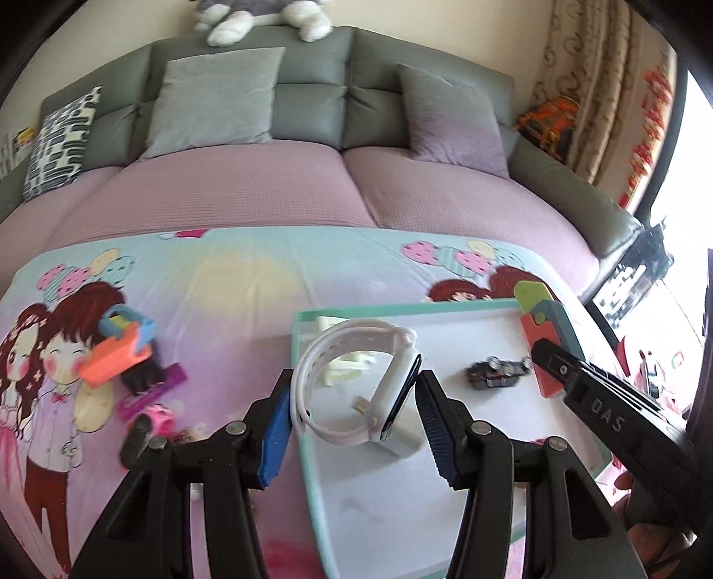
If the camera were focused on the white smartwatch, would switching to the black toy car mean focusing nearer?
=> no
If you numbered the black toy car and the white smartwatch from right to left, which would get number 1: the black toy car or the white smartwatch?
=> the black toy car
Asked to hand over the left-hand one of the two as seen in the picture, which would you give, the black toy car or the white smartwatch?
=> the white smartwatch
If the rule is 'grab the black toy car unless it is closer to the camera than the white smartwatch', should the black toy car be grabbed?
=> yes
